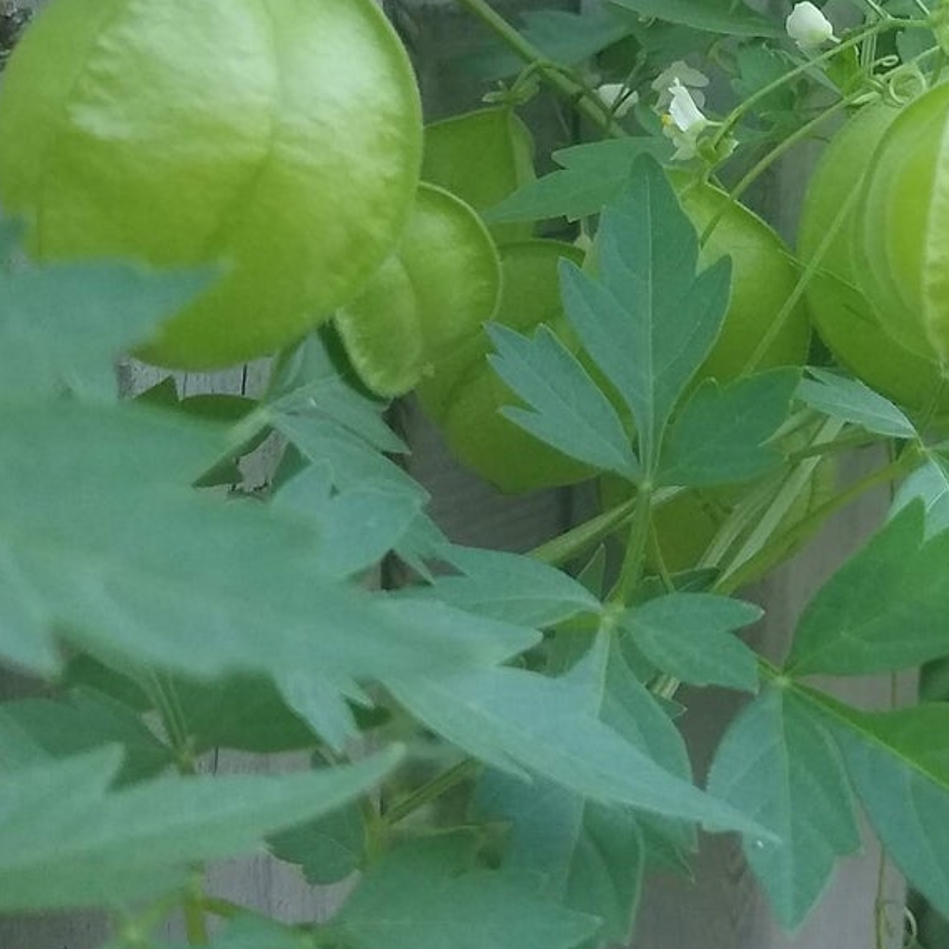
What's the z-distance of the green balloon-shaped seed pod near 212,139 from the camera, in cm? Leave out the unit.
22.9
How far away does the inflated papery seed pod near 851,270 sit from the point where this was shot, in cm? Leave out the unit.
29.8
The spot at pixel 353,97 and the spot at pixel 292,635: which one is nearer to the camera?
spot at pixel 292,635
